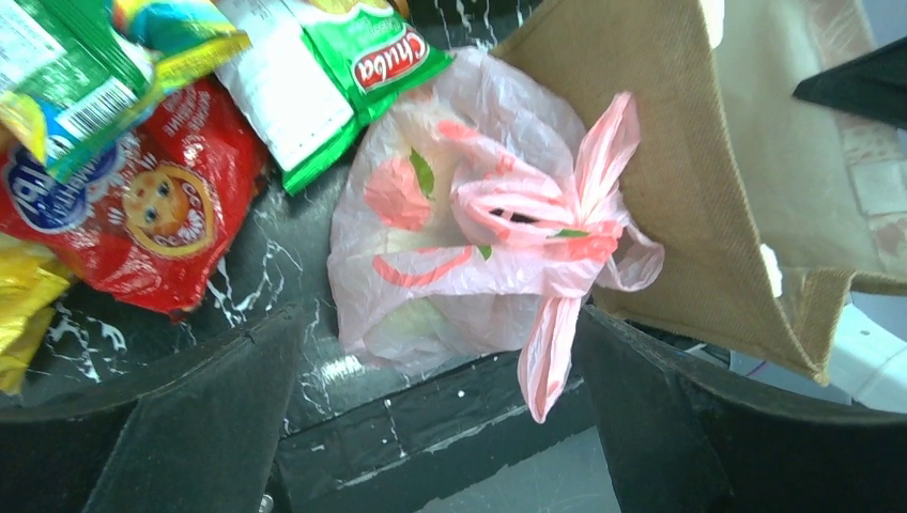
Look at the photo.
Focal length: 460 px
Is the hand placed to the left of the pink bag at pixel (477, 230)? True or false?
Answer:
True.
Is the brown bag at pixel (801, 191) on the right-hand or left-hand side of the pink bag at pixel (477, 230) in this picture?
Answer:
Right.
The green foil snack packet at pixel (338, 56) is where the red foil snack packet at pixel (140, 221) has to end up. Which way does it move, left or right?
Answer:
Right.
